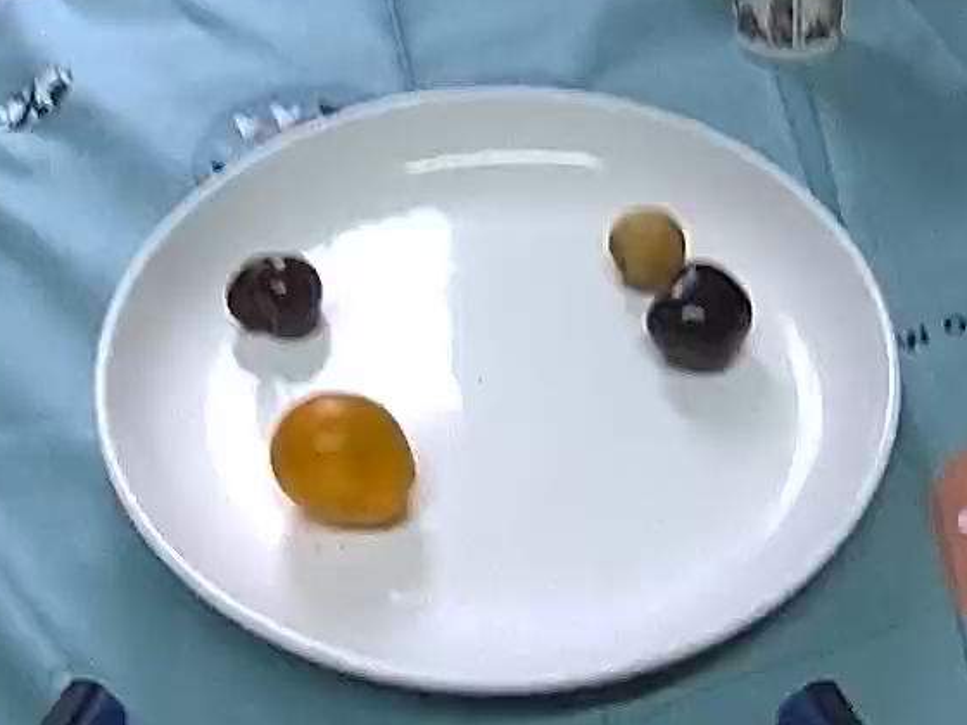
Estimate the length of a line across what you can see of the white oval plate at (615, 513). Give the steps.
True span ≈ 24.8 cm
Edge pixels: (95, 391), (898, 391)
Span in the image = 898 - 95 = 803 px
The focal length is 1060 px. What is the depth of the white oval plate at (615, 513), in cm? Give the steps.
Distance from the camera = focal length × true span / span in the image = 1060 × 24.8 / 803 = 32.7 cm
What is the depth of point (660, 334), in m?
0.34
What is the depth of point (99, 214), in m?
0.42
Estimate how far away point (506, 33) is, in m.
0.49
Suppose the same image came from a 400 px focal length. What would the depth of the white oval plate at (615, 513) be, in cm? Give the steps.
Distance from the camera = focal length × true span / span in the image = 400 × 24.8 / 803 = 12.4 cm
